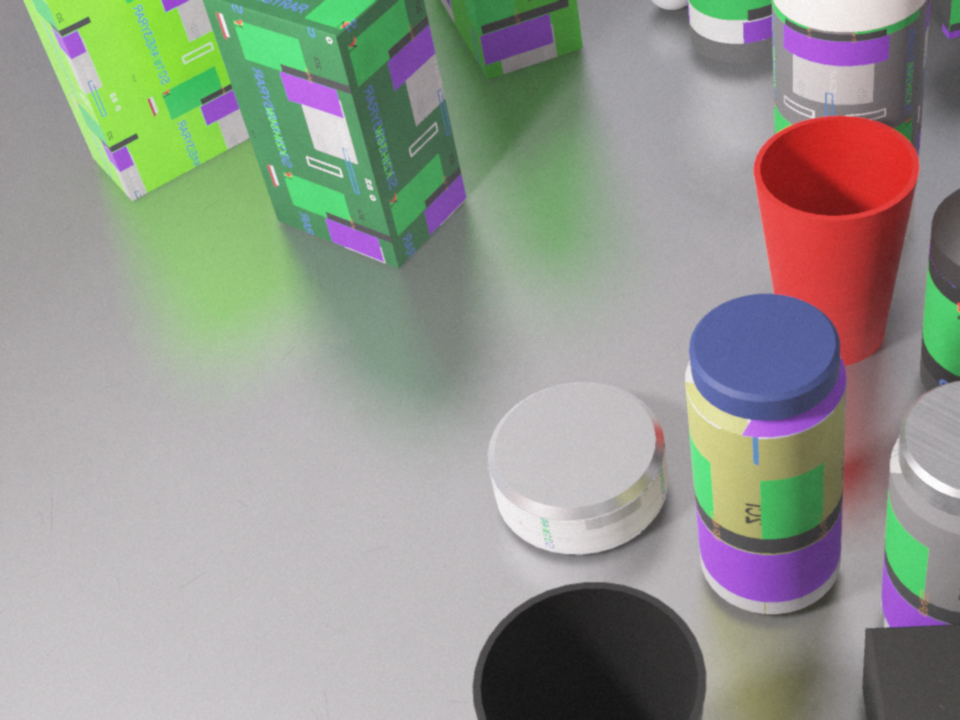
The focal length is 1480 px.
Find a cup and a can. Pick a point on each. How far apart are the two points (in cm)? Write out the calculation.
Cup: at (838, 247), depth ≈ 68.6 cm
Can: at (579, 468), depth ≈ 69.4 cm
Offset in the image plane ≈ 15.8 cm
Depth offset = 69.4 − 68.6 = 0.8 cm
Straight-line distance = √(offset in the image plane² + depth offset²) = √(15.8² + 0.8²) = 15.8 cm
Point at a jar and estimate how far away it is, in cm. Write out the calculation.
Pixel: (767, 450)
Opposite edges: (692, 460), (843, 447)
Apparent size = √((843 − 692)² + (460 − 447)²) = 152 px
True size ≈ 6.1 cm
Distance = focal length × true size ÷ apparent size = 1480 × 6.1 ÷ 152 = 59.4 cm
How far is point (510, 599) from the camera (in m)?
0.69
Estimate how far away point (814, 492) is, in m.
0.60
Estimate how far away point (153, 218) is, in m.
0.93
